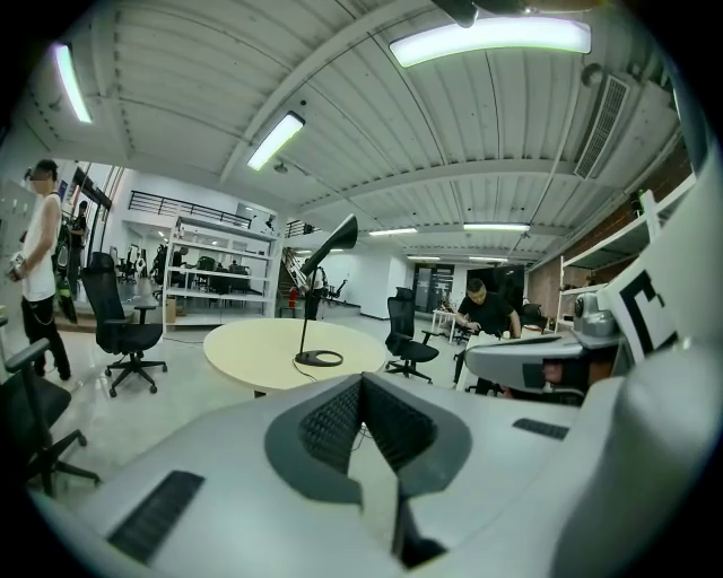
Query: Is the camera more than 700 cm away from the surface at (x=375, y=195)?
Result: No
